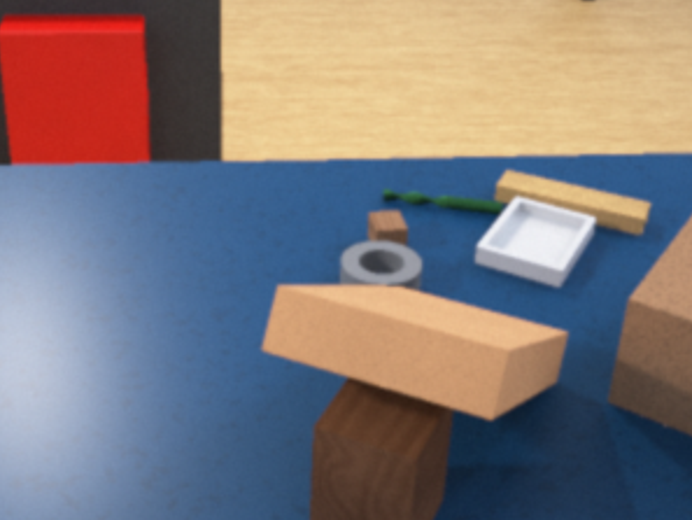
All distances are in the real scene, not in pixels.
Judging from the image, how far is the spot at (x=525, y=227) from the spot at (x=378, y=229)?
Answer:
Approx. 12.2 cm.
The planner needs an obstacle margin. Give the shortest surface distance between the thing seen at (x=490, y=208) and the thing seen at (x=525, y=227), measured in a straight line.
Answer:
Approx. 0.6 cm.
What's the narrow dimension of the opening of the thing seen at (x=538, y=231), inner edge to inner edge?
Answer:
Approx. 5.4 cm.
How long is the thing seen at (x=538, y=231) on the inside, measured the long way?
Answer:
Approx. 7.7 cm.
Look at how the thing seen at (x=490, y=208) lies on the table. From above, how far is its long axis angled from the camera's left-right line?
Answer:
Approx. 9°.
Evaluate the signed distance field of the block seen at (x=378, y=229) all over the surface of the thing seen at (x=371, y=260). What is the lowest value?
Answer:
Approx. 1.2 cm.
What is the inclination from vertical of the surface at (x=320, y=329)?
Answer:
Approx. 31°.
